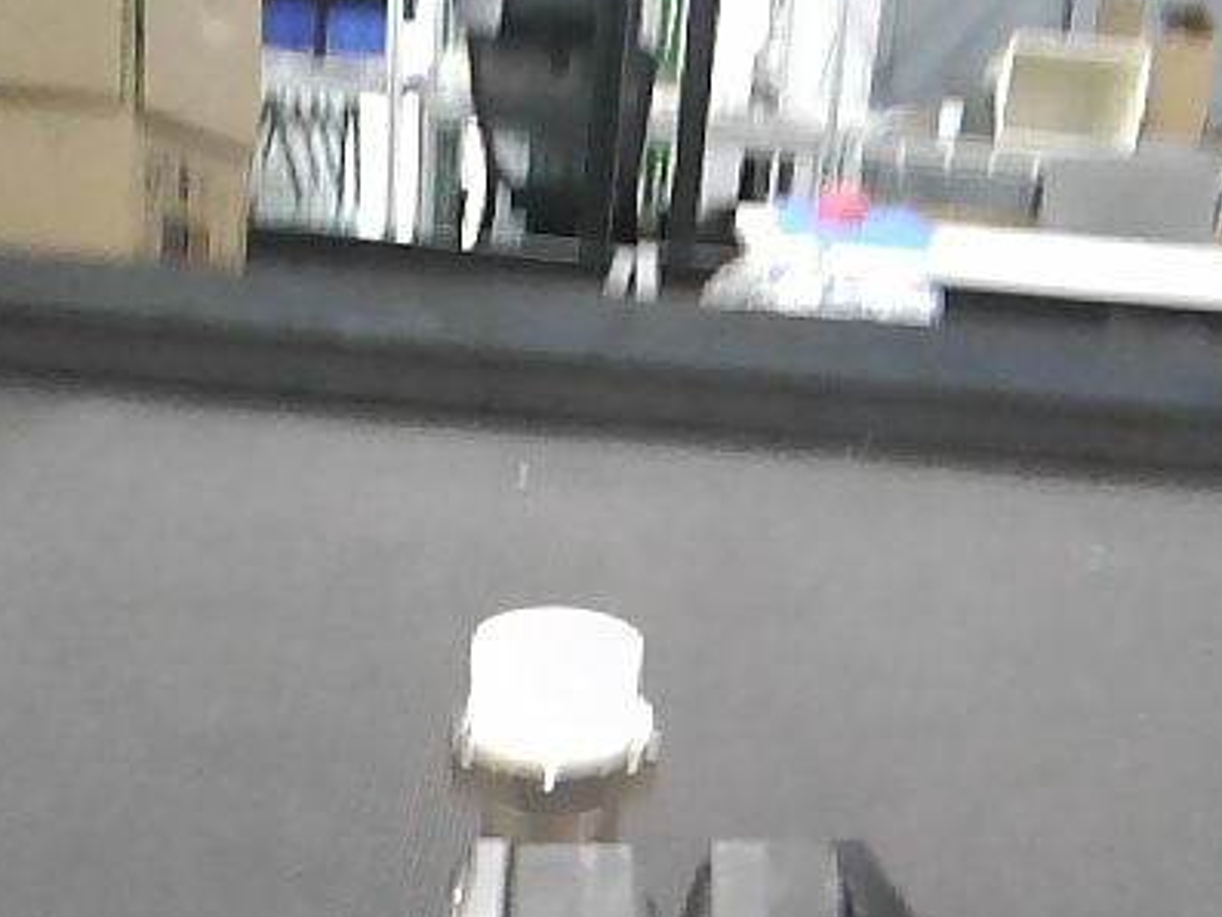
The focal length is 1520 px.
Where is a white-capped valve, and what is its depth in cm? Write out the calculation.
Position in the image: (552, 712)
Endpoints: (466, 698), (644, 698)
Size in pixels = 644 - 466 = 178 px
Physical size ≈ 4.1 cm
Distance = focal length · physical size / size in pixels = 1520 · 4.1 / 178 = 35.0 cm
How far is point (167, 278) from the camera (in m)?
0.93
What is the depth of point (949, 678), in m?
0.62
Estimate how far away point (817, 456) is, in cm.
93.2
